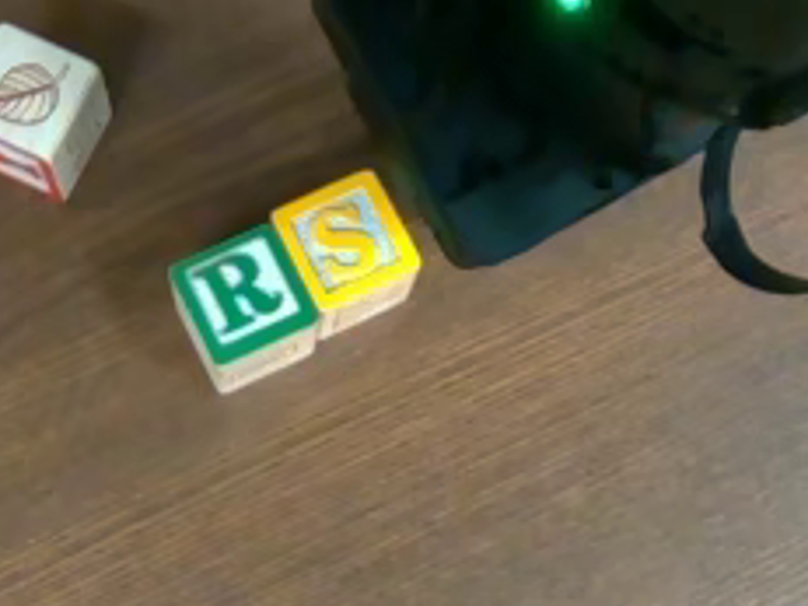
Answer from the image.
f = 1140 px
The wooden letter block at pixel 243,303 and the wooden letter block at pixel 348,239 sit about 1.3 inches from each other.
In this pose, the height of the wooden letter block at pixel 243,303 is 1.2 inches.
